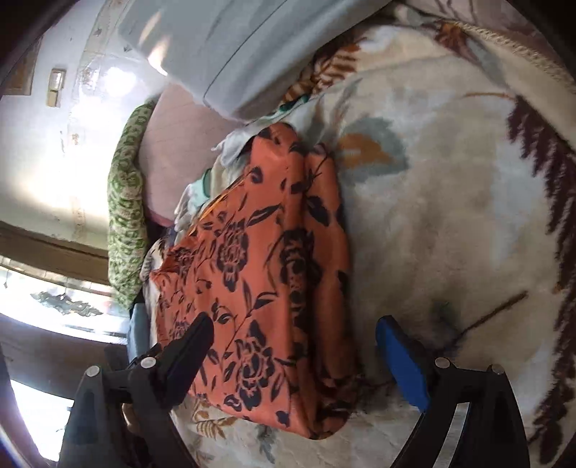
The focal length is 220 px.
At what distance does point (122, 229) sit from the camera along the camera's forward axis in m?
0.499

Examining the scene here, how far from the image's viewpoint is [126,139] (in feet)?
1.371

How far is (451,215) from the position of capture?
0.098 metres

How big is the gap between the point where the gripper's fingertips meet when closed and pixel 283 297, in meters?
0.013

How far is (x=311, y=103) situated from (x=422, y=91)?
0.421ft

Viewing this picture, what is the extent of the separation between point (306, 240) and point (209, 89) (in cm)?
20.0

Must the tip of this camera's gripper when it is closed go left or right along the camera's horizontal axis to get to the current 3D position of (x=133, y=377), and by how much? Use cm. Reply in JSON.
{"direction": "left", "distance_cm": 5.8}

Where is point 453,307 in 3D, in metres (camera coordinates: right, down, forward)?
(0.083, 0.028, 0.089)

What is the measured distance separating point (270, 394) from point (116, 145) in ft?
3.112

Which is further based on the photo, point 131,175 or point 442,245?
point 131,175

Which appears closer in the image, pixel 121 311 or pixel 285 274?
pixel 285 274

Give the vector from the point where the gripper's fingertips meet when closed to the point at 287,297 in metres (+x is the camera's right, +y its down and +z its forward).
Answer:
(-0.004, -0.009, 0.006)

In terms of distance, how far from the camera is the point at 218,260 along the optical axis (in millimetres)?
253

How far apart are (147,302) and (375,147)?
0.861 m

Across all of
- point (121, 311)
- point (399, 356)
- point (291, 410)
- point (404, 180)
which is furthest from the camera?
point (121, 311)

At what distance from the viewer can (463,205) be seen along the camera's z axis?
93 millimetres

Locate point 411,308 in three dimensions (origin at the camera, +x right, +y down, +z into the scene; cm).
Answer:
(6.7, 3.1, 10.8)

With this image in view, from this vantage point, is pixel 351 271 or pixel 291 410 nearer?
pixel 291 410

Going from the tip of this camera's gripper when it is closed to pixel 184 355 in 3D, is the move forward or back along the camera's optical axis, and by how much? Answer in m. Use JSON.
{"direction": "back", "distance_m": 0.052}

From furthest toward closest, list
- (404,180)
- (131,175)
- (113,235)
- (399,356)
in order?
(113,235)
(131,175)
(404,180)
(399,356)

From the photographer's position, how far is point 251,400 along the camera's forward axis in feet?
0.433

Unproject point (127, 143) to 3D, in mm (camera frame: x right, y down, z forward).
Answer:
(-446, -297, 417)

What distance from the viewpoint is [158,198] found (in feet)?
1.637

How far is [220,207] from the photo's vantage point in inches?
11.22

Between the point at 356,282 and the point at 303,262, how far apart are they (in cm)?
3.7

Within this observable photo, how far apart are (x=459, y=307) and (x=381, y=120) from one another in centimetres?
13.9

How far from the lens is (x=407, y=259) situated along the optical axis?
116 millimetres
